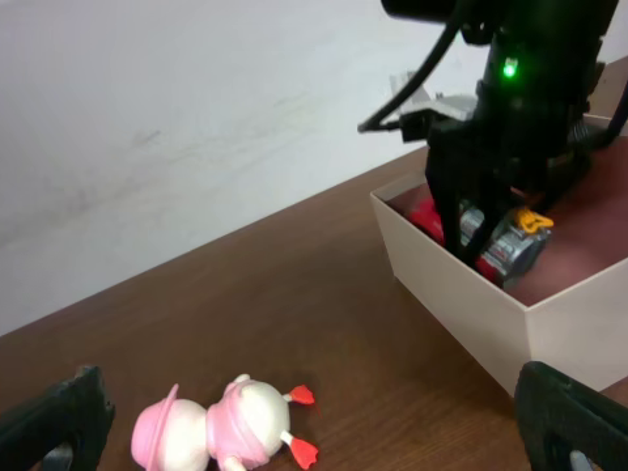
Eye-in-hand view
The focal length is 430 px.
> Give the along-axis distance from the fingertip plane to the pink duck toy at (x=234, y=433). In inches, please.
Still 4.6 inches.
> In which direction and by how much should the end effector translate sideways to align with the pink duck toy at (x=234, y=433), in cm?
Estimate: 5.2 centimeters to the left.
